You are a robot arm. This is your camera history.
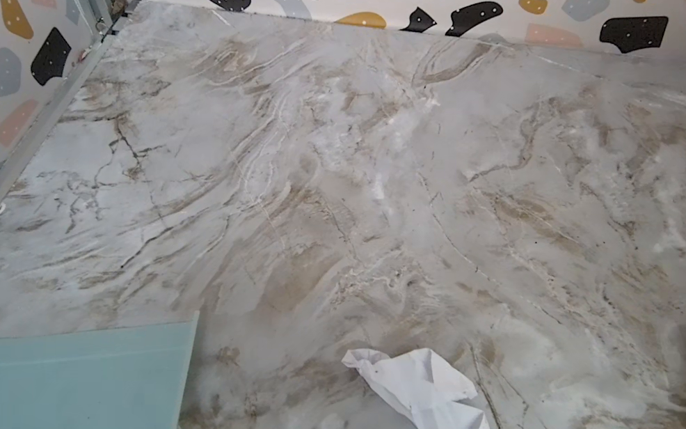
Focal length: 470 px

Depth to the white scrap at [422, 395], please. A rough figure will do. About 243 millimeters
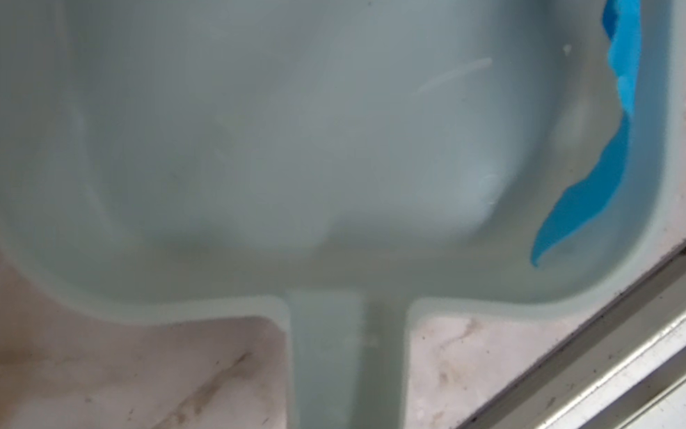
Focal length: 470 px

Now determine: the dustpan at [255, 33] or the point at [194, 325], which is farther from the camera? The point at [194, 325]
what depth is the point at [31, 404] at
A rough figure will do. About 128 millimeters
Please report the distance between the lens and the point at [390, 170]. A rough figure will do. About 107 millimeters
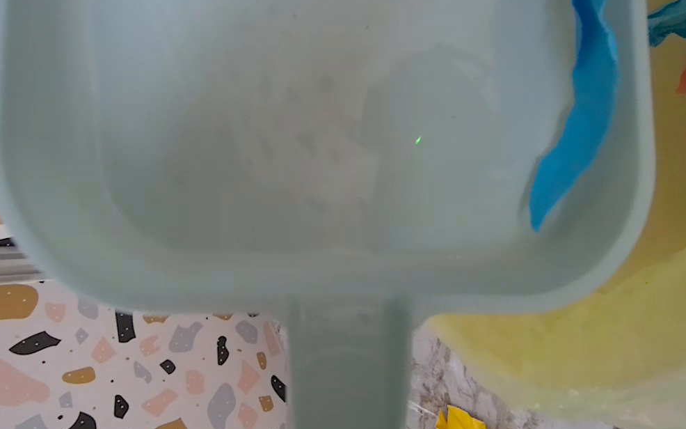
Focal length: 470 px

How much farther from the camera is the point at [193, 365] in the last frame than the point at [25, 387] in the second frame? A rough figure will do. 512 millimeters
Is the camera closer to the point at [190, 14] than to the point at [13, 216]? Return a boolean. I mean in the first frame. False
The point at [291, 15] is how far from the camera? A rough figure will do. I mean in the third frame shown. About 102 millimeters
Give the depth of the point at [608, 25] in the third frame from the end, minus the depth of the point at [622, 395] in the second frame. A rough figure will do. 312 millimeters
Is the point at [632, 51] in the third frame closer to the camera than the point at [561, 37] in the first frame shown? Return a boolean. True
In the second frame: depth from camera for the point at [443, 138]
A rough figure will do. About 108 millimeters
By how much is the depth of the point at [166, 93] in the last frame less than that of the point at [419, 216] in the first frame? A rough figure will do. 227 millimeters
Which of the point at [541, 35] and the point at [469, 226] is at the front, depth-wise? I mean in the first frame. The point at [469, 226]
